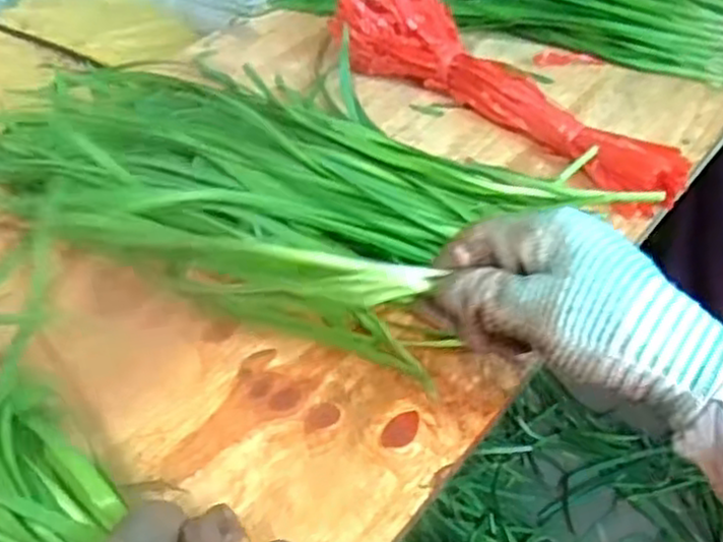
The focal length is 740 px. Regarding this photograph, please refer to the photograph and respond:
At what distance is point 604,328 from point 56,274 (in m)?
0.365

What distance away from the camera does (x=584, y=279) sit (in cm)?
29.1

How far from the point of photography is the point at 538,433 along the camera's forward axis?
3.731ft

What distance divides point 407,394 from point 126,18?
1116mm

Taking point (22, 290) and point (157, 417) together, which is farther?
point (22, 290)

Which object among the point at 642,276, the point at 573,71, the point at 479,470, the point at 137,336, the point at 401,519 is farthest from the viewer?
the point at 479,470

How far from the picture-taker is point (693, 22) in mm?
662

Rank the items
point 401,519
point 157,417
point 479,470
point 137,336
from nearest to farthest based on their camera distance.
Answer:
point 401,519, point 157,417, point 137,336, point 479,470

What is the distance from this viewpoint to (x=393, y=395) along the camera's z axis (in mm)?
410

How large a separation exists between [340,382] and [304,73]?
1.192ft

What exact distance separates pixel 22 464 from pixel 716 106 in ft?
1.937

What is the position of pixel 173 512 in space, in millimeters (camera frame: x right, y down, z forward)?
(-70, 92, 275)

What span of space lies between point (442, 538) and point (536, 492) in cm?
17.3

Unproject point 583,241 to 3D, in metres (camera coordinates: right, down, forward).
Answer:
(0.091, -0.011, 0.300)

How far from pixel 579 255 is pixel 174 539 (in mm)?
191

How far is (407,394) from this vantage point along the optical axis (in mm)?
410

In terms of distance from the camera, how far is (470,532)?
3.234ft

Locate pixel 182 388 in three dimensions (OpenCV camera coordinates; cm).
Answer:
(-10.0, 7.0, 42.7)

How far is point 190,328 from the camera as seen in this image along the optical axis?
461 mm

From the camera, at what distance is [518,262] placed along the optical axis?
12.49 inches

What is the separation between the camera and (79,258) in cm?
51.7

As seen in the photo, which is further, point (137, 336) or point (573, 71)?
point (573, 71)

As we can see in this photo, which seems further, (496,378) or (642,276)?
(496,378)
